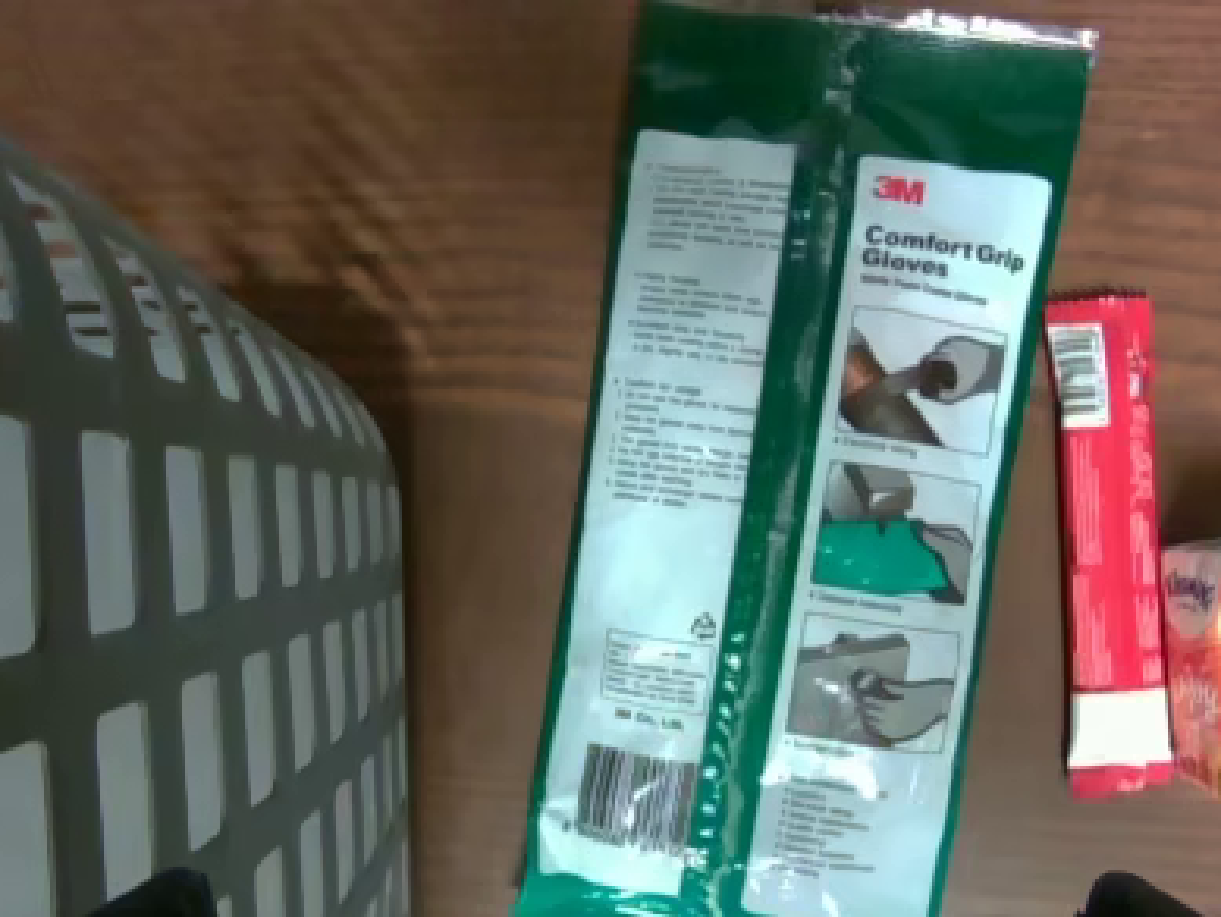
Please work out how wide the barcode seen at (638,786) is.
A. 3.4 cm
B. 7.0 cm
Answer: A. 3.4 cm
